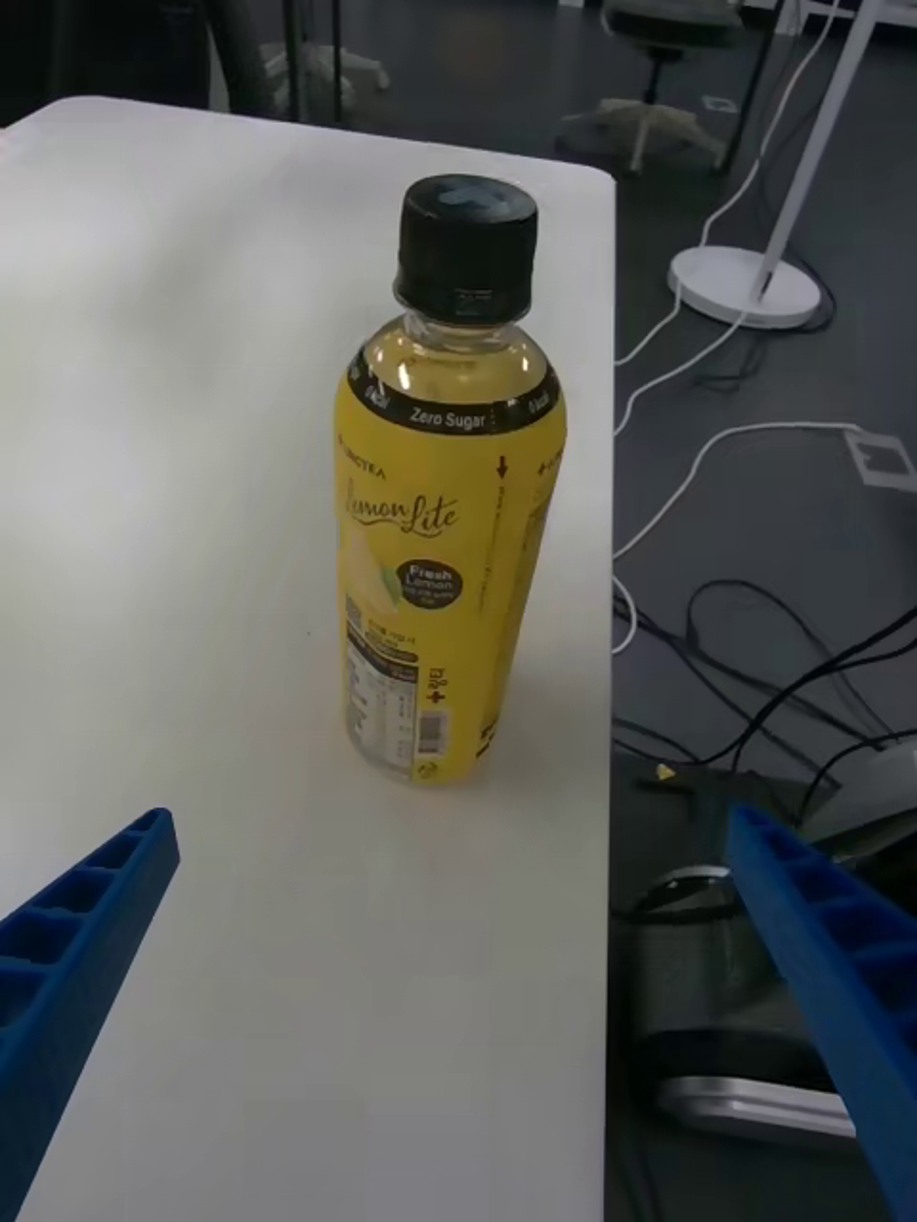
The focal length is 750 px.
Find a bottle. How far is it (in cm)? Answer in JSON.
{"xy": [447, 447], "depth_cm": 17.8}
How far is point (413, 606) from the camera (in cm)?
21.5
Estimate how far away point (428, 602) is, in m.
0.21
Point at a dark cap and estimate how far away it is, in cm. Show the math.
Pixel: (457, 249)
Opposite edges: (460, 322), (473, 176)
Apparent size = √((473 - 460)² + (322 - 176)²) = 147 px
True size ≈ 3.2 cm
Depth = focal length × true size / apparent size = 750 × 3.2 / 147 = 16.3 cm
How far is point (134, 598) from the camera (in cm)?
34.8
